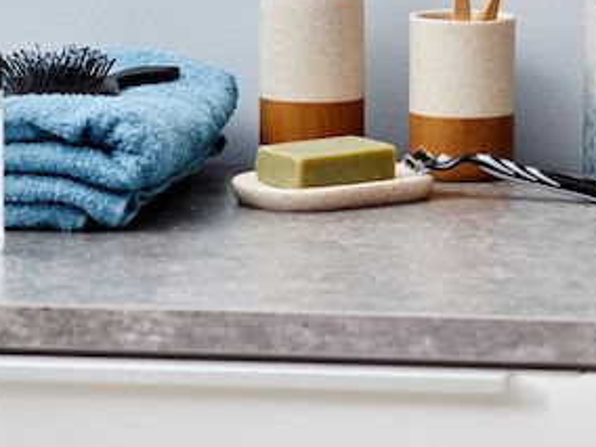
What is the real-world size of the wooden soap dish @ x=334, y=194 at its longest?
13 cm
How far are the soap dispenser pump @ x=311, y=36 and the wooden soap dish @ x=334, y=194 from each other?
14 cm
